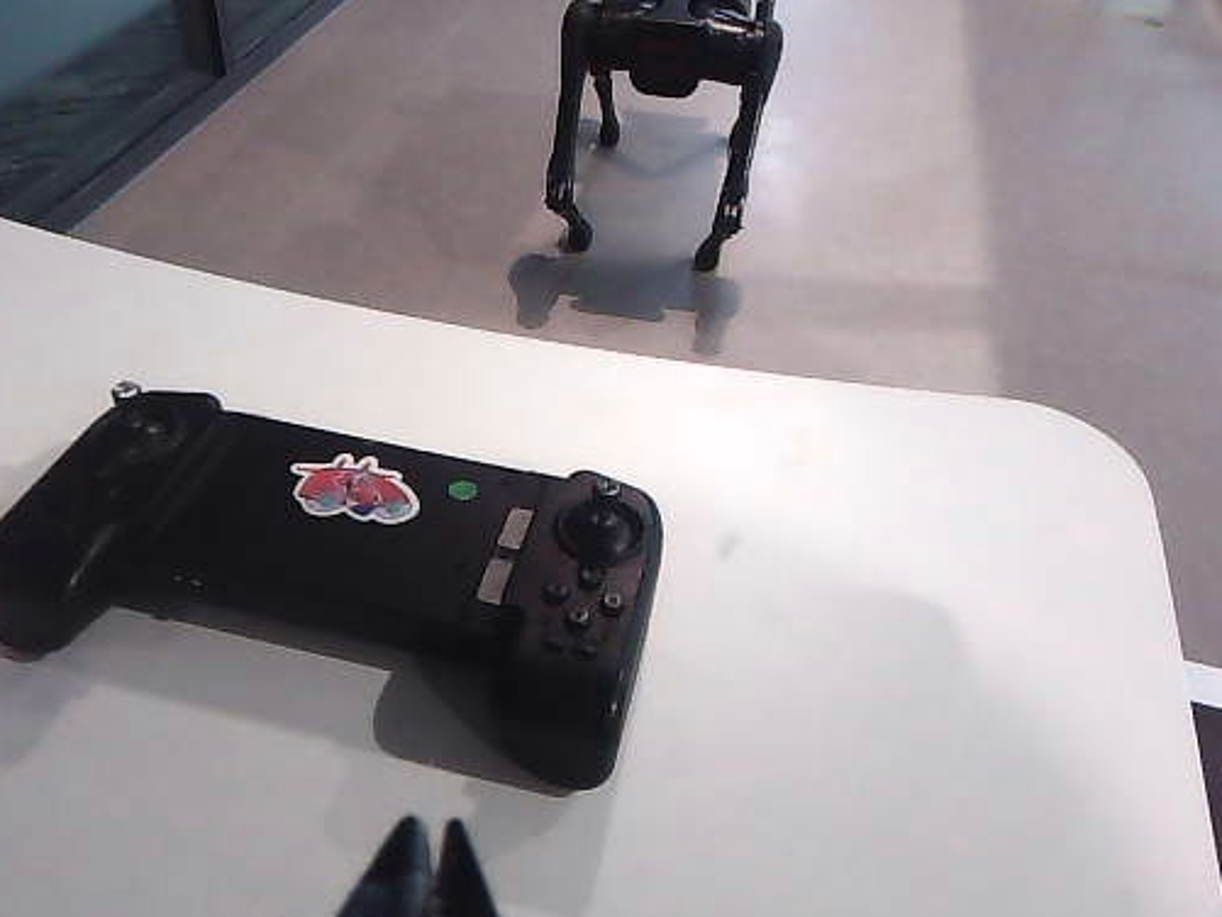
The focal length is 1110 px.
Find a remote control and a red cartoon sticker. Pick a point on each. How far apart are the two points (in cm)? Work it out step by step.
Remote control: at (515, 571), depth ≈ 35.5 cm
Red cartoon sticker: at (350, 486), depth ≈ 39.4 cm
Gap in the image plane ≈ 6.4 cm
Depth gap = 39.4 − 35.5 = 3.9 cm
Total distance = √(gap in the image plane² + depth gap²) = √(6.4² + 3.9²) = 7.5 cm
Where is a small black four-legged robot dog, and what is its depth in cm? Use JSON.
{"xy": [679, 23], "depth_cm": 154.1}
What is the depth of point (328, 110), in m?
2.304
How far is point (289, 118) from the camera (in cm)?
226.8
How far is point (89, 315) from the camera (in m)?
0.516
